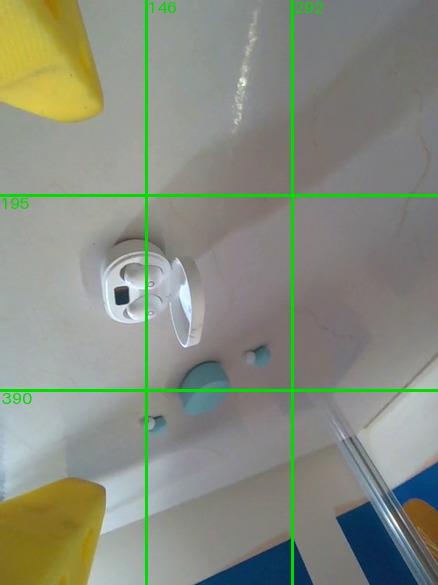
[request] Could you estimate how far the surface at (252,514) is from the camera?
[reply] Around 762 mm
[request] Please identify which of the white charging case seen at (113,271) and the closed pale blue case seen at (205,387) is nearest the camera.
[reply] The white charging case
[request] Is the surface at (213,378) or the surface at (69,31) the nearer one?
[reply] The surface at (69,31)
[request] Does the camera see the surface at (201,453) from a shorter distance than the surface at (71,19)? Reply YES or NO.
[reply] NO
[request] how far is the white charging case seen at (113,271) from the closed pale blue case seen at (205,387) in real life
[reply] Around 165 mm
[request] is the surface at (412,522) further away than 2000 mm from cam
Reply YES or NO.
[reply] NO
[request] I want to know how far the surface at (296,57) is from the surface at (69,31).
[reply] Around 128 mm
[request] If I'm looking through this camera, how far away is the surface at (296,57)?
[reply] Around 166 mm
